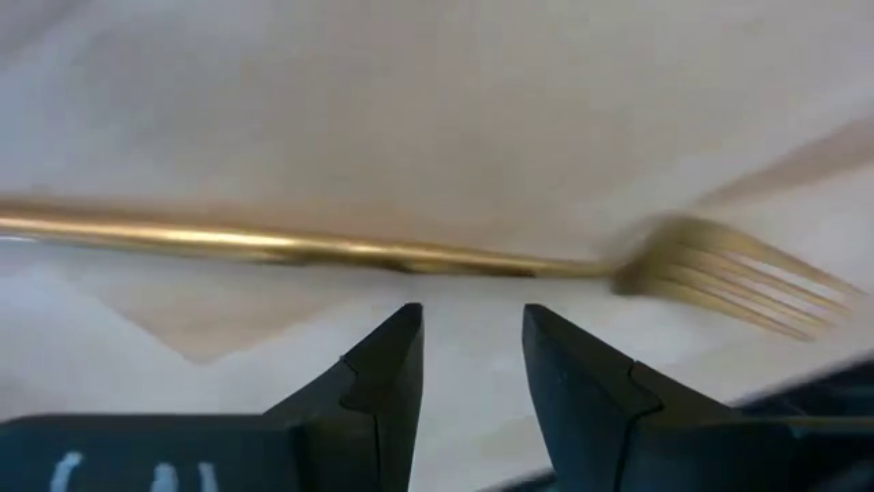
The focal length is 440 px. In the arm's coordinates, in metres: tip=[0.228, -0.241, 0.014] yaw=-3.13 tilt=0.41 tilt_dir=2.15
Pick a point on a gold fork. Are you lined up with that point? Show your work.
Gold fork: at (702, 265)
Going straight down, the gripper lands at: (462, 281)
Offset right in the image: about 0.078 m
Offset up in the image: about -0.008 m (as if seen from straight overhead; perspective puts the point's pixel above the landing spot)
Image right, in the arm's axes = (cos(yaw), sin(yaw)) = (cos(-3.13), sin(-3.13)) = (-1.000, -0.012)
Image up, in the arm's axes = (-sin(yaw), cos(yaw)) = (0.012, -1.000)
Move = offset right * image right + offset up * image up = 0.078 * (-1.000, -0.012) + (-0.008) * (0.012, -1.000) = (-0.078, 0.007) m
New position = tip + move = (0.228, -0.241) + (-0.078, 0.007) = (0.150, -0.234) m
Distance to move = sqrt((-0.078)^2 + 0.007^2) = 0.078 m
Lined up (within 0.02 m)? 0.078 >= 0.02, so no
